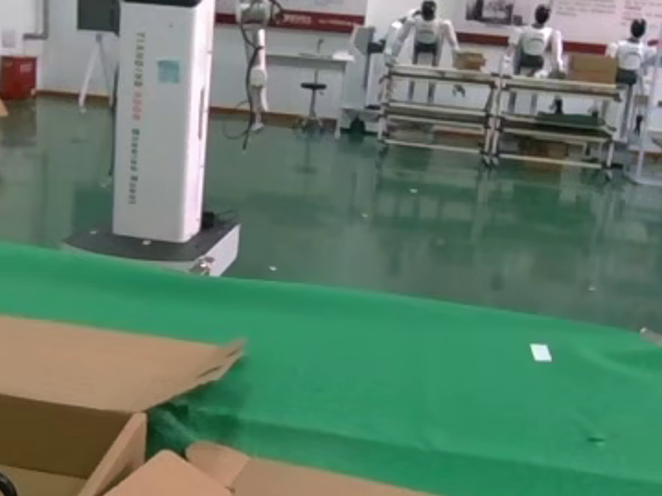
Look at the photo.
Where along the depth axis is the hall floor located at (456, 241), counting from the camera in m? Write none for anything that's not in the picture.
3.97
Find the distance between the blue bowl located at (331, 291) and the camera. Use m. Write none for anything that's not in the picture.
none
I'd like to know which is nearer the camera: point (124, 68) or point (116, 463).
point (116, 463)
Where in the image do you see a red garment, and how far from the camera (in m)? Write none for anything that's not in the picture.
none
